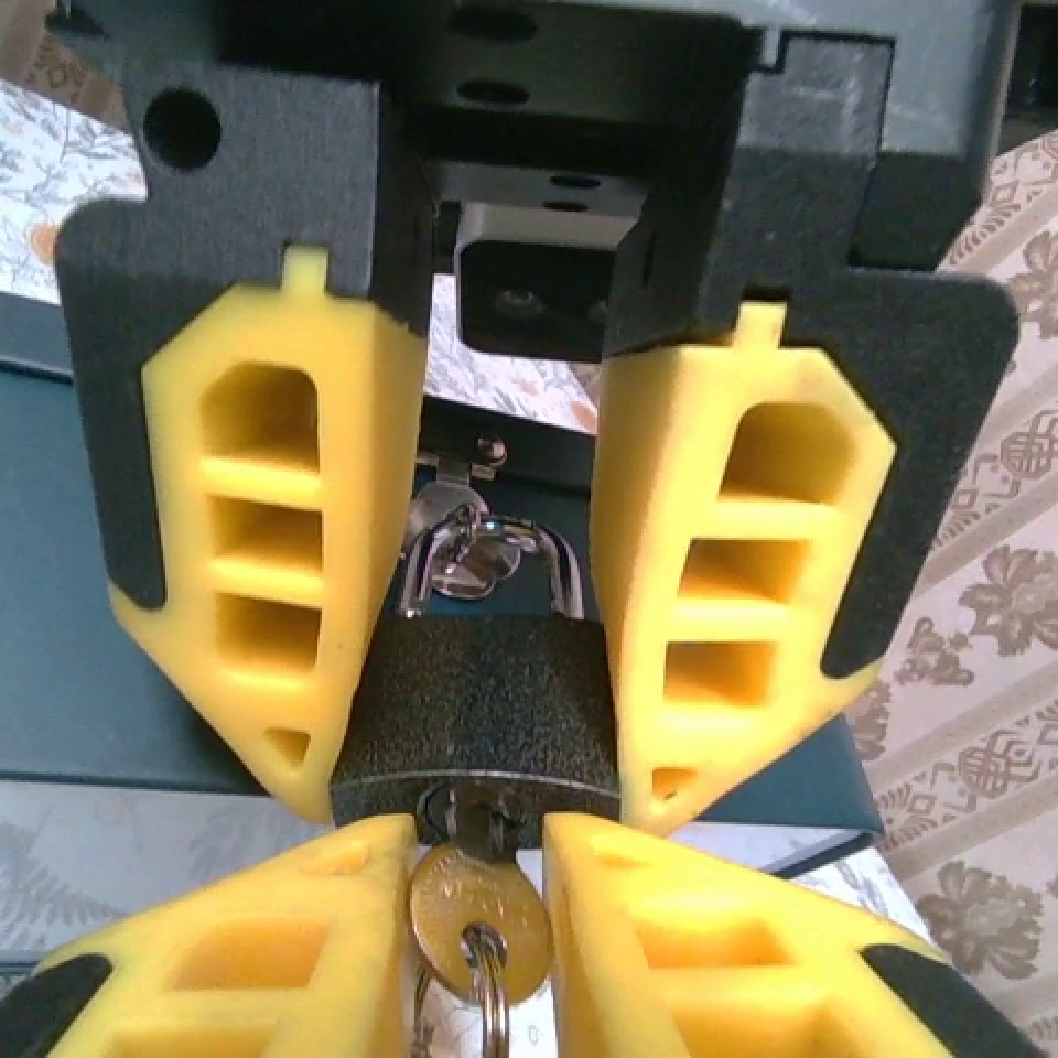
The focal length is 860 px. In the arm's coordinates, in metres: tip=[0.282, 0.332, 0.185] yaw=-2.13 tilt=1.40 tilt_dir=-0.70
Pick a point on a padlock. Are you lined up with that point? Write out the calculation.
Padlock: at (494, 704)
Spot straight below the gripper: (484, 856)
Offset right in the image ≈ -0.006 m
Offset up in the image ≈ 0.013 m
Image right, in the arm's axes = (cos(yaw), sin(yaw)) = (cos(-2.13), sin(-2.13)) = (-0.531, -0.848)
Image up, in the arm's axes = (-sin(yaw), cos(yaw)) = (0.848, -0.531)
Move = offset right × image right + offset up × image up = -0.006 × (-0.531, -0.848) + 0.013 × (0.848, -0.531) = (0.014, -0.002) m
Target = tip + move = (0.282, 0.332) + (0.014, -0.002) = (0.296, 0.330) m
Length of the move = √(0.014² + (-0.002)²) = 0.014 m
Lined up (within 0.02 m)? 0.014 < 0.02, so yes
